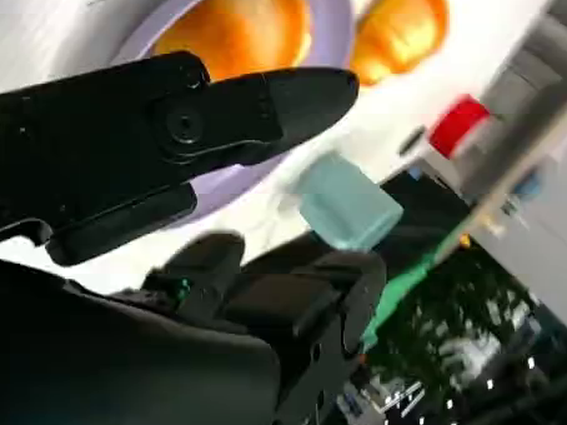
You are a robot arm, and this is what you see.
Query: Camera distance of pixel (345, 13)?
Result: 314 millimeters.
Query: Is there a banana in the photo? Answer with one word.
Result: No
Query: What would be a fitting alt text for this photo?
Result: A black robot gripper over a white surface with a purple dish, golden-brown bread-like items and small colored objects.
Query: how much deeper in the frame is pixel (392, 98) than the plate @ (327, 10)
Result: 238 millimeters.
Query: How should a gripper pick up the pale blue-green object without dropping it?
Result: Close the fingers evenly on two opposite sides of it, then lift slowly.
